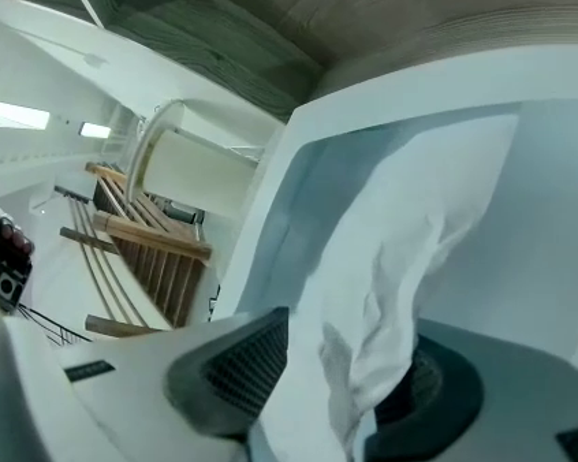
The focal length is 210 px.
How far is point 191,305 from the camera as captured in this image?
7.839ft

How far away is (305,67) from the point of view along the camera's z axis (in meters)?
0.286

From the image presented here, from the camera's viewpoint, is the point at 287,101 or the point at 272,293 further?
the point at 287,101

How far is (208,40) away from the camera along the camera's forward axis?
220 mm

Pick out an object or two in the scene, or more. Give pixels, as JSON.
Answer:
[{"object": "sheet", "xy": [384, 264]}]

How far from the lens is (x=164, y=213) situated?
2.737 meters

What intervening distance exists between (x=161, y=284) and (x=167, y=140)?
2.246 m

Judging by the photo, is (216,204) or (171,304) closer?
(216,204)

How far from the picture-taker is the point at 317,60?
11.09 inches

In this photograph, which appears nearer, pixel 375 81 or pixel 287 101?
pixel 375 81

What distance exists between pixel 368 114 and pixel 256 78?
0.879 feet

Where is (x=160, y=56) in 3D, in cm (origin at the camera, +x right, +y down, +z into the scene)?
(-19.4, -23.8, 21.3)

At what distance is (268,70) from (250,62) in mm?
31

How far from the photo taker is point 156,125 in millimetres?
674

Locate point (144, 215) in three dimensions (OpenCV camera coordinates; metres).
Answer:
(-1.779, -0.150, 2.308)

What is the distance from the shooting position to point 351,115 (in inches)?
4.05

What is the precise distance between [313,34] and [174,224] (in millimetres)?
2774

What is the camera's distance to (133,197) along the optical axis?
726 millimetres
